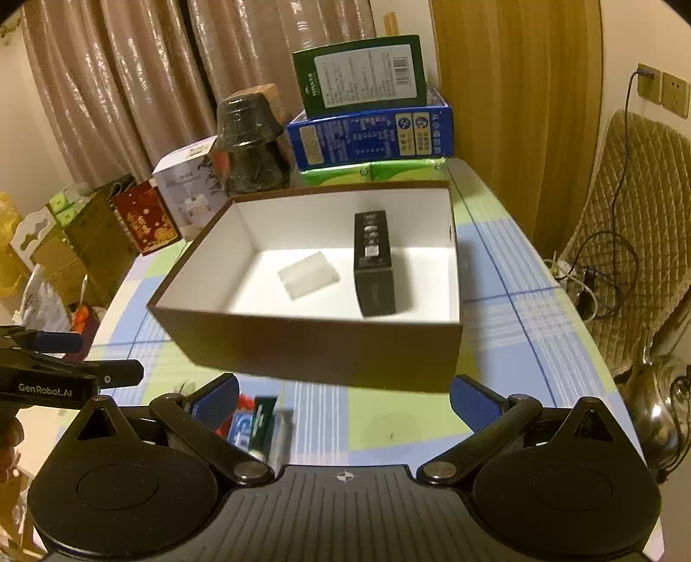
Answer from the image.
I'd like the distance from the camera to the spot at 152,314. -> ~335 mm
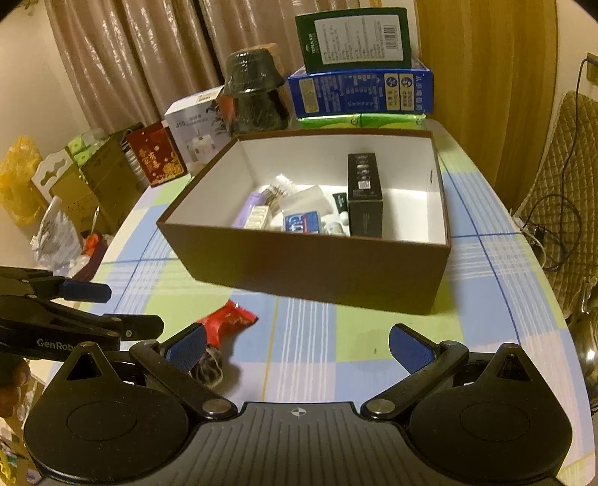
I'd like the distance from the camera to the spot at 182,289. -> ~404 mm
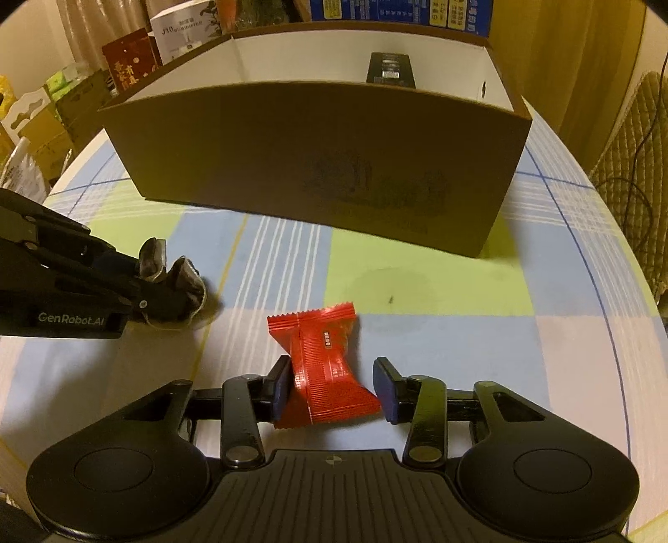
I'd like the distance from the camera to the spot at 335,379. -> ~126 mm
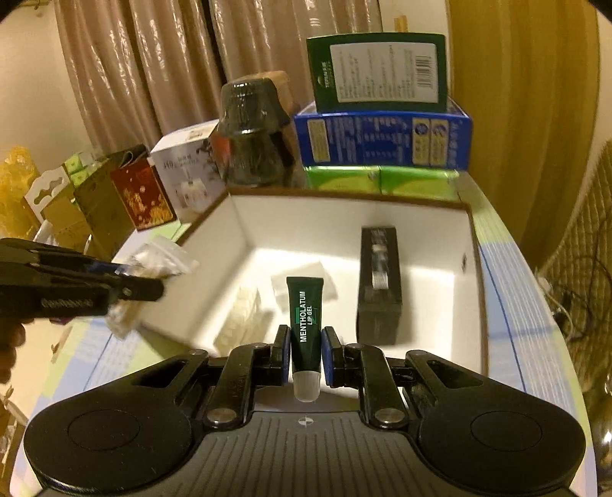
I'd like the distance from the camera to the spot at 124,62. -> ~1021 mm
